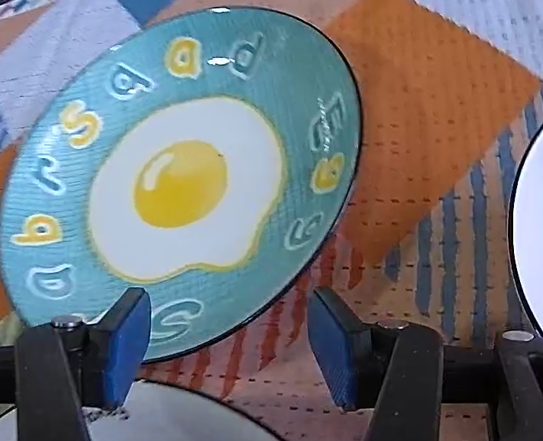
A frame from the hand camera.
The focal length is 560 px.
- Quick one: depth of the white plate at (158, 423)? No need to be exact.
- 0.20 m
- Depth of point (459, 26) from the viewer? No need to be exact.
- 0.28 m
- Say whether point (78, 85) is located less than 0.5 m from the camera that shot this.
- Yes
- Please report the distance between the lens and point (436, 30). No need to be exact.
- 0.28 m
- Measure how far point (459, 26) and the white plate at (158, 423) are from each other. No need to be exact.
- 0.24 m
